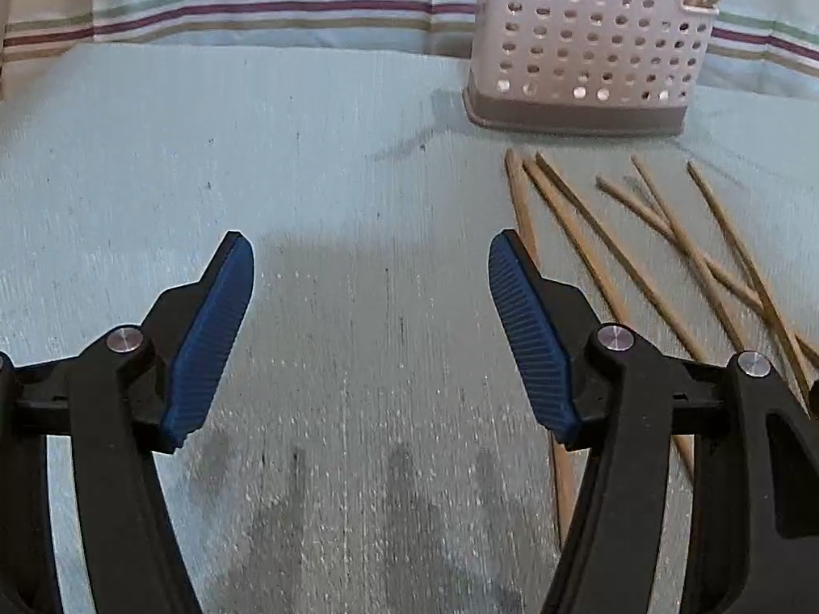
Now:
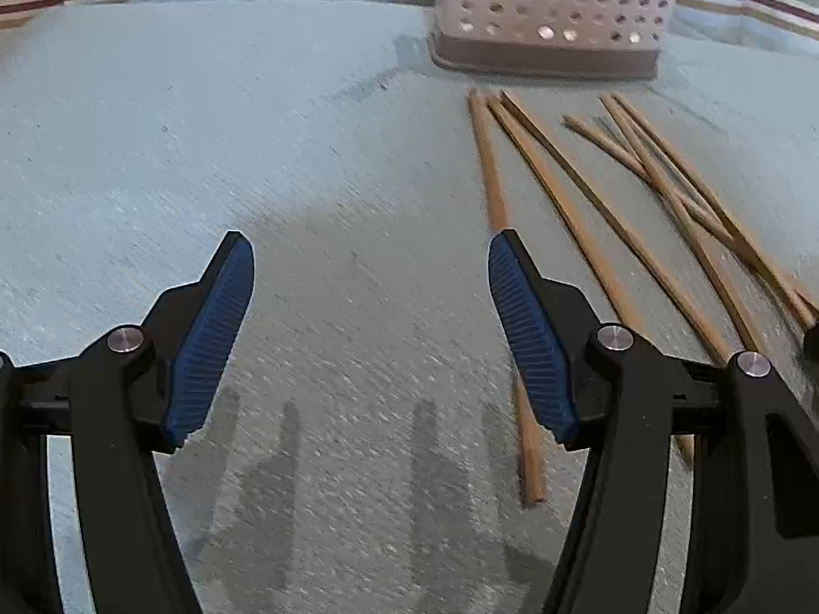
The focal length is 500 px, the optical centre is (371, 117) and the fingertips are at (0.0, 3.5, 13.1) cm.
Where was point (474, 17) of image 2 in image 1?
[511, 77]
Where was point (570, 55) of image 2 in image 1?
[602, 114]
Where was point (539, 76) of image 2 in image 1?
[573, 135]
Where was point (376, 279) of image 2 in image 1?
[399, 331]
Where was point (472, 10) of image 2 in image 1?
[509, 70]
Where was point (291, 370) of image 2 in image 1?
[305, 415]
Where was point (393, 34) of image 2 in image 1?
[430, 89]
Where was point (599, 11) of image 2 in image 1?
[631, 71]
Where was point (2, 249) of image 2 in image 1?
[49, 304]
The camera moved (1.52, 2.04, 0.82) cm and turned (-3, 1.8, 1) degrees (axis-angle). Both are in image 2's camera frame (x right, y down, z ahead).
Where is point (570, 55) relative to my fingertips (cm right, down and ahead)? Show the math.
In image 1: (602, 114)
Lens distortion: too large to triangulate
Depth by eye ≈ 33.0 cm
Right of the camera ≈ 14.0 cm
Down from the camera ≈ -4.4 cm
From the fingertips = (right, down, depth) − fingertips = (14.0, -4.4, 33.0) − (0.0, 3.5, 13.1) = (14.0, -7.9, 19.9) cm
Between the fingers? no
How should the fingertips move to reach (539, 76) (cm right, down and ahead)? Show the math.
In image 1: (573, 135)
Lens distortion: too large to triangulate
Depth by eye ≈ 33.4 cm
Right of the camera ≈ 11.8 cm
Down from the camera ≈ -2.9 cm
From the fingertips = (right, down, depth) − fingertips = (11.8, -2.9, 33.4) − (0.0, 3.5, 13.1) = (11.8, -6.4, 20.3) cm
Between the fingers? no
